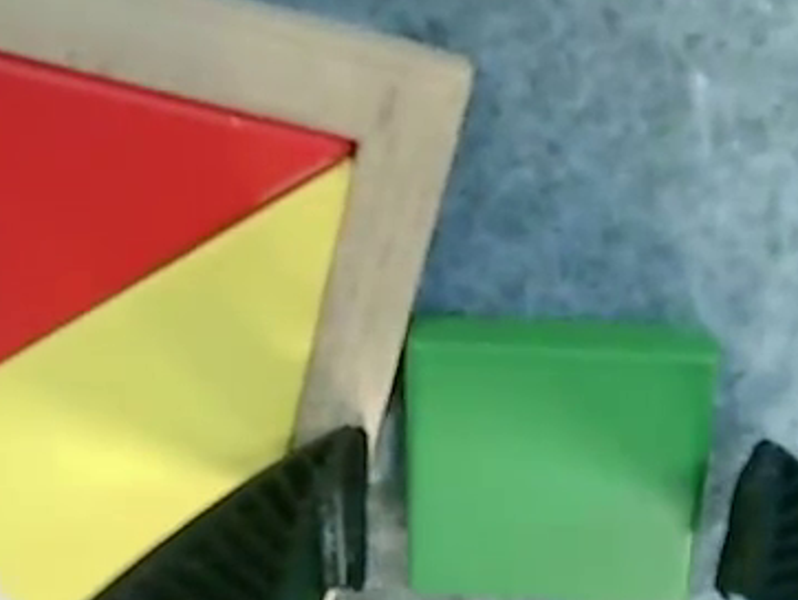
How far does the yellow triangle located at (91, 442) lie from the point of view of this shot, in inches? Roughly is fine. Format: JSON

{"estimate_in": 5}

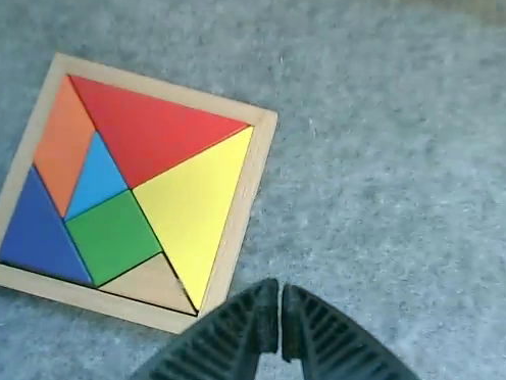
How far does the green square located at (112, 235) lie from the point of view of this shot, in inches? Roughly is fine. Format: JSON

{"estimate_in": 9}

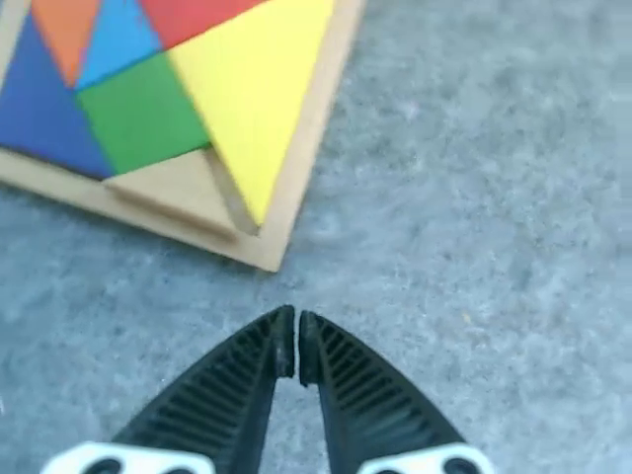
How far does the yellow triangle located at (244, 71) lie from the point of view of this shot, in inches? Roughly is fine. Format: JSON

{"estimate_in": 6}

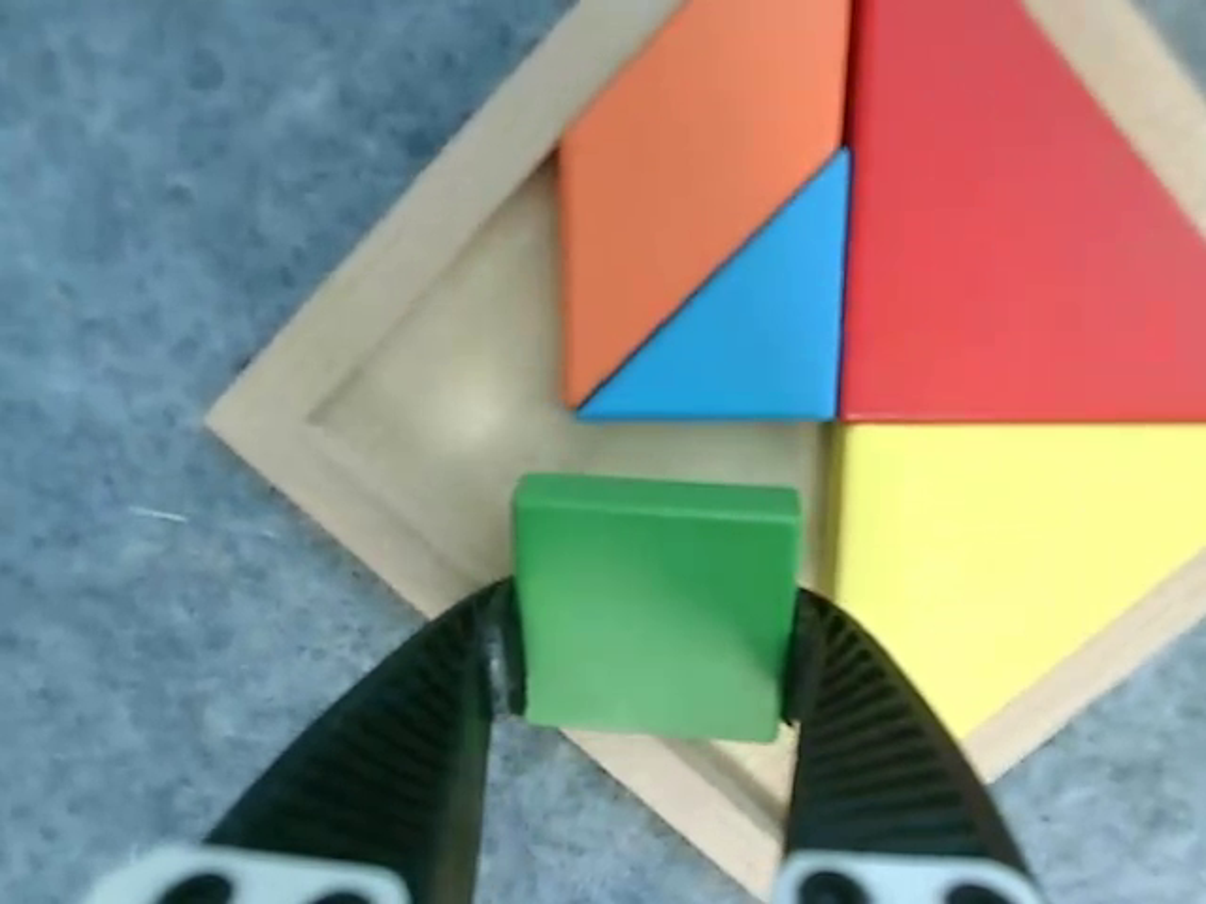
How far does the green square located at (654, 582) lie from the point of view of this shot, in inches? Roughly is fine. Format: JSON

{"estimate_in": 4}

